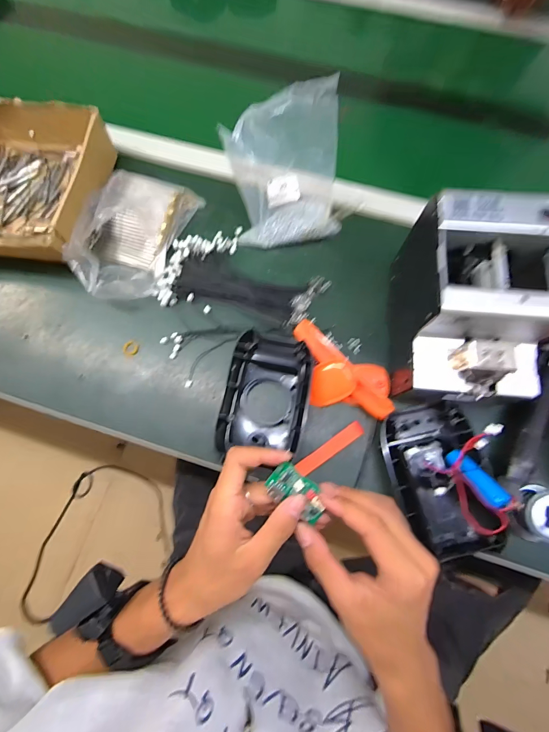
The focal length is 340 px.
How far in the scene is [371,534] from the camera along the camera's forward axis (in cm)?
25.4

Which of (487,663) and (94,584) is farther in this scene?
(487,663)

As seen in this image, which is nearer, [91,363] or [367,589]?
[367,589]

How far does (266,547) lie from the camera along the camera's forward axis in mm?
271

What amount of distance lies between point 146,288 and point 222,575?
1.123 ft

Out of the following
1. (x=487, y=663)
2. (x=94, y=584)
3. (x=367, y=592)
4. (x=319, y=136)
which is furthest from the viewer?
(x=487, y=663)

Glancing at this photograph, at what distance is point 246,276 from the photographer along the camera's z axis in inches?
18.21

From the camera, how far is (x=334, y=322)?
443 mm

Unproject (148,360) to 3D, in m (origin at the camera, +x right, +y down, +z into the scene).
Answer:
(-0.161, -0.007, 0.434)

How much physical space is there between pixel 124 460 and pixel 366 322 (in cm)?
99.1

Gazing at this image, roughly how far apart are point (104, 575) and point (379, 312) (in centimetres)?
41.0

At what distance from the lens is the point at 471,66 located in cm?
79.8

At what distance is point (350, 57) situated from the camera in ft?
2.803

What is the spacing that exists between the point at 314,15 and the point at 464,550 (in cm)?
106.4

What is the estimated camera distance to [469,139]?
1009 millimetres

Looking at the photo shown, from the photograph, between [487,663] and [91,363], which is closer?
[91,363]

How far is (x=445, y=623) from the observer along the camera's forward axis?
0.506 m

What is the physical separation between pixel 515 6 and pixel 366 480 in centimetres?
83.6

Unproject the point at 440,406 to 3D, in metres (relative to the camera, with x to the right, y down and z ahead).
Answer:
(0.190, 0.047, 0.389)

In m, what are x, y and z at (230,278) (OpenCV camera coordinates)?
(-0.059, -0.118, 0.461)

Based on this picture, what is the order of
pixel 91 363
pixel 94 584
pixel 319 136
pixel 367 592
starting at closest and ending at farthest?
pixel 367 592 → pixel 94 584 → pixel 319 136 → pixel 91 363

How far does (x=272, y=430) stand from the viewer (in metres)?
0.404

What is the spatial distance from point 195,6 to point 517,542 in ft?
3.796
